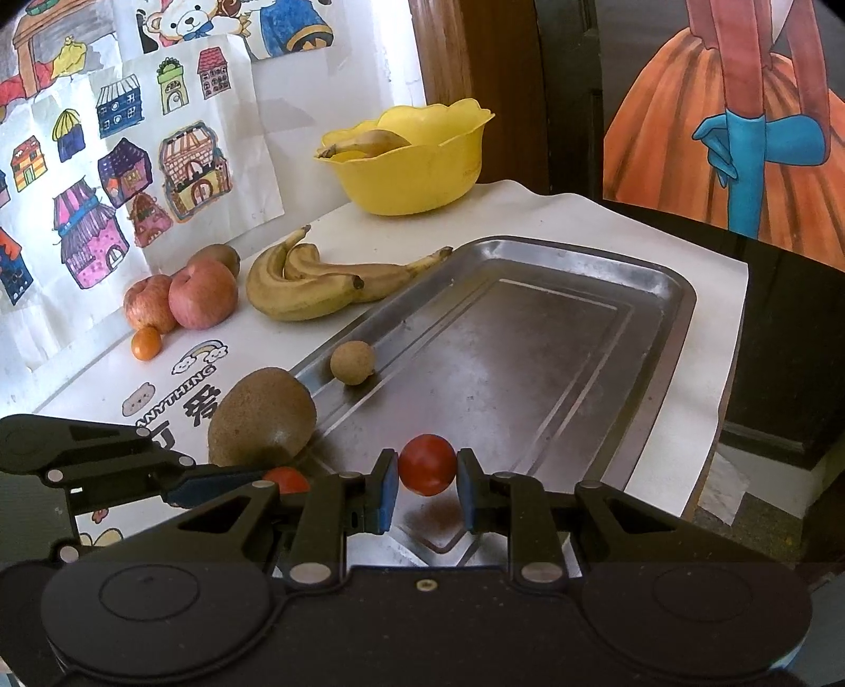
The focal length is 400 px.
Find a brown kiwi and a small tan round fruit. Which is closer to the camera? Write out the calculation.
Brown kiwi: pixel (261, 418), depth ≈ 18.4 cm
Small tan round fruit: pixel (352, 362), depth ≈ 23.6 cm
Depths: 18.4 < 23.6
Closer to the camera: brown kiwi
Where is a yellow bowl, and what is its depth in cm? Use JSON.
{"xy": [410, 169], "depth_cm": 36.7}
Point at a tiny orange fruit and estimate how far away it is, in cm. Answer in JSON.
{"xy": [146, 343], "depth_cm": 30.6}
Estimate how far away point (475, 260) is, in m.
0.337
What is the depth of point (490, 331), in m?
0.266
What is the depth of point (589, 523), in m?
0.074
